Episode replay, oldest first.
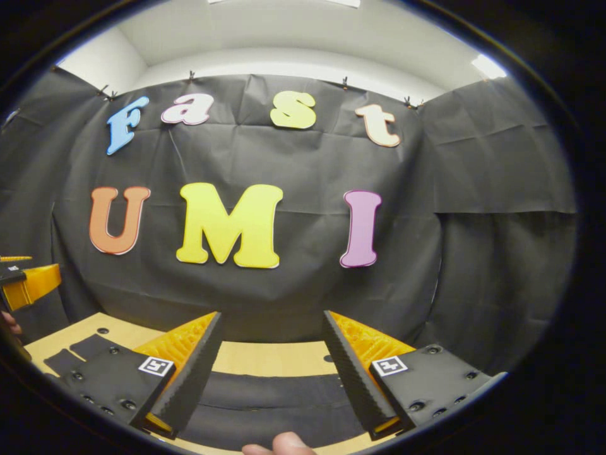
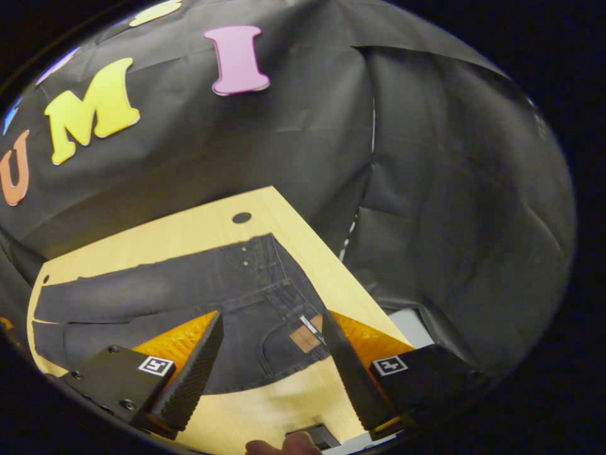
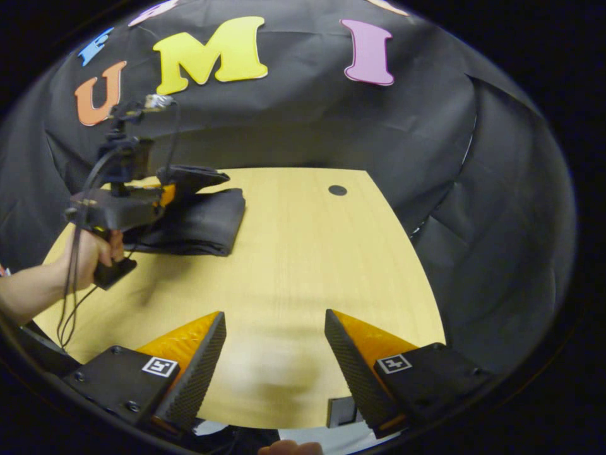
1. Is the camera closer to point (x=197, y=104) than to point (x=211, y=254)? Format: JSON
{"answer": false}
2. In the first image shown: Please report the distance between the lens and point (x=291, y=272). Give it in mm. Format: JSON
{"answer_mm": 691}
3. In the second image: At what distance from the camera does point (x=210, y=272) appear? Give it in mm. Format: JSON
{"answer_mm": 351}
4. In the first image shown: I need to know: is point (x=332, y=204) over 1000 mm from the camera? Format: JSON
{"answer": false}
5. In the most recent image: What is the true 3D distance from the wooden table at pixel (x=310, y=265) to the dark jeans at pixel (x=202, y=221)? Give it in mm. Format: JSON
{"answer_mm": 245}
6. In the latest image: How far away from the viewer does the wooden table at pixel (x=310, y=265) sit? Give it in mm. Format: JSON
{"answer_mm": 392}
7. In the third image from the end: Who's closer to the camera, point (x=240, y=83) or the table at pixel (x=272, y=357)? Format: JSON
{"answer": "table at pixel (x=272, y=357)"}
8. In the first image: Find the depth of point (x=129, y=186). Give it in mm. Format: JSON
{"answer_mm": 533}
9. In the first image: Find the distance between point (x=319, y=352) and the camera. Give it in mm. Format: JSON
{"answer_mm": 595}
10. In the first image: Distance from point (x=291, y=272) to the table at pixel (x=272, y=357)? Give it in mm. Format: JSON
{"answer_mm": 350}
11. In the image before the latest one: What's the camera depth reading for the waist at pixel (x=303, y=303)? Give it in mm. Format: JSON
{"answer_mm": 284}
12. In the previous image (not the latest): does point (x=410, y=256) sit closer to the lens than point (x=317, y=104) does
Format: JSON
{"answer": false}
